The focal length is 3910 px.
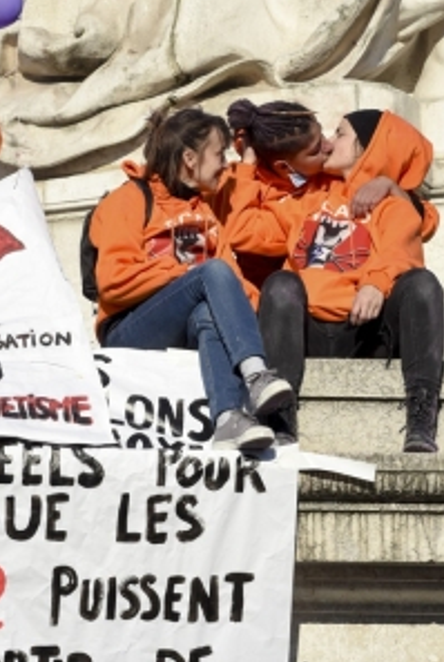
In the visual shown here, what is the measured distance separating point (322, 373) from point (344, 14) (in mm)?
2949

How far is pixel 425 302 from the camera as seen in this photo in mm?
14080

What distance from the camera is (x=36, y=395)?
1364cm

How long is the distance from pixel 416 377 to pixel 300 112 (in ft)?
4.52

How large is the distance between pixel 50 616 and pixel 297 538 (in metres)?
0.93

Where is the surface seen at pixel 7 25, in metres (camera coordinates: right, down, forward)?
(-0.88, -1.26, 16.08)

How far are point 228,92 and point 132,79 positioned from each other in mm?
423

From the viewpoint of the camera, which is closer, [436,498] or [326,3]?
[436,498]

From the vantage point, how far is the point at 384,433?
14049mm

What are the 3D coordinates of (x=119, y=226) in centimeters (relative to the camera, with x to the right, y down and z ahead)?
(-37, -38, 1415)

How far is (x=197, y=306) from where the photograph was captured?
45.3 ft

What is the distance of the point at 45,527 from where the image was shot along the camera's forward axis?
13261 millimetres

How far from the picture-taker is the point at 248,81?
16.9 m

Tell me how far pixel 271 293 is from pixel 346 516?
988 millimetres

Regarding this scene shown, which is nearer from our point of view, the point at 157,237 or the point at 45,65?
the point at 157,237

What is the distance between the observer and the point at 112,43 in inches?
679

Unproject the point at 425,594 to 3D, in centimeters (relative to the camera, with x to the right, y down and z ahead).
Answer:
(71, 92, 1370)

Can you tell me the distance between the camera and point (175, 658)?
43.3 ft

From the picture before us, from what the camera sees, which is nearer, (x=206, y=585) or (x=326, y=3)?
(x=206, y=585)

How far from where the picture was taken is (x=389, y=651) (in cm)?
1373

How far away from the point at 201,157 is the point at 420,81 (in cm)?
293
